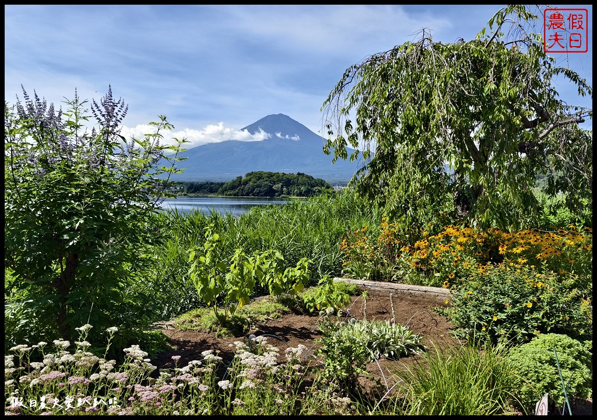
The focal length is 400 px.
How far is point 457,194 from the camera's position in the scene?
6156mm

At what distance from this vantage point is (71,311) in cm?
271

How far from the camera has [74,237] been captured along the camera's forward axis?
2551mm

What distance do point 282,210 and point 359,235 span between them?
217 centimetres

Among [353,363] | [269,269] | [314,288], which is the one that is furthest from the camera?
[314,288]

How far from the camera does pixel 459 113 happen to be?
4.89 m

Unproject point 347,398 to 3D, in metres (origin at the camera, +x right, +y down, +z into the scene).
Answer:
(0.28, 1.08, 2.29)

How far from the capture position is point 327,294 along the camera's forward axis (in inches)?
155

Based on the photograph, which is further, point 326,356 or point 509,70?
point 509,70

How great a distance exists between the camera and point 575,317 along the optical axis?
324cm

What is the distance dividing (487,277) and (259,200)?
19.0 ft

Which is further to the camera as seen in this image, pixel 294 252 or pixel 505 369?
pixel 294 252

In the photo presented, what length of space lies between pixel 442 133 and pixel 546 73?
183cm

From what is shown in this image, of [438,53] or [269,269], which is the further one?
[438,53]

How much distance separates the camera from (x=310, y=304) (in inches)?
163

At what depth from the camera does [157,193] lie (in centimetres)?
293

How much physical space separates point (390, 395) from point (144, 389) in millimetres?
1485

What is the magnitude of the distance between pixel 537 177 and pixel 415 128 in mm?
3474

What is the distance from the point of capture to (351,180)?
6.59m

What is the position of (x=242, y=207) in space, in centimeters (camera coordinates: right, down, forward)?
(-109, -4, 787)

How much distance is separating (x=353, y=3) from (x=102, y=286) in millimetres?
2273

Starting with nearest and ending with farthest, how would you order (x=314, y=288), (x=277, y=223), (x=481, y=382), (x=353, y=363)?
1. (x=481, y=382)
2. (x=353, y=363)
3. (x=314, y=288)
4. (x=277, y=223)

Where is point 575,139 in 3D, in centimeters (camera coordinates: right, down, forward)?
(410, -105, 592)
